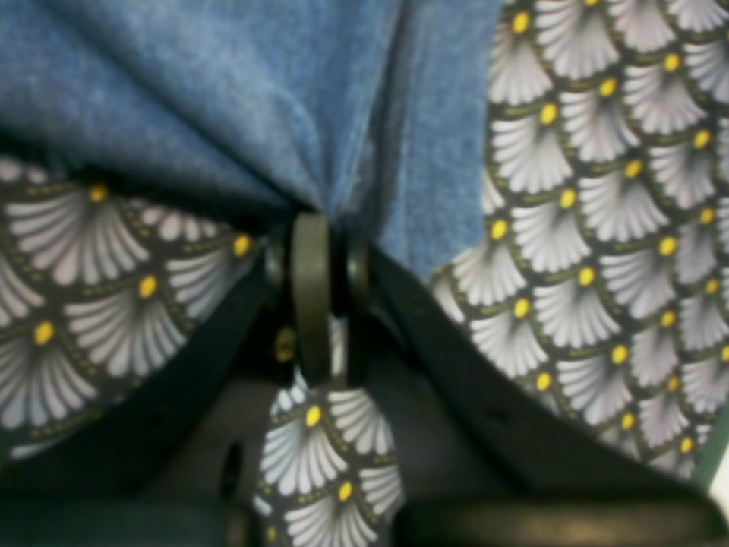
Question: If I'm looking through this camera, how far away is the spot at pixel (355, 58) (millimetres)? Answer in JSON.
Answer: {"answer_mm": 105}

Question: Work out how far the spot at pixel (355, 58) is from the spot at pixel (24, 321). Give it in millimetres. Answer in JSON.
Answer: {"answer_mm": 108}

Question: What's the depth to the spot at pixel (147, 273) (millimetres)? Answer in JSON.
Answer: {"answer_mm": 108}

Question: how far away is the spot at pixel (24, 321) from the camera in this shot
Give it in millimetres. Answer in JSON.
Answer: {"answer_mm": 99}

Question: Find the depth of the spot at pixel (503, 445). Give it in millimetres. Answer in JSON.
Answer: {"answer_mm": 53}

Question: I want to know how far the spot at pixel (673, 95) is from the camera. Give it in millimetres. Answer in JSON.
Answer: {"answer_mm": 153}

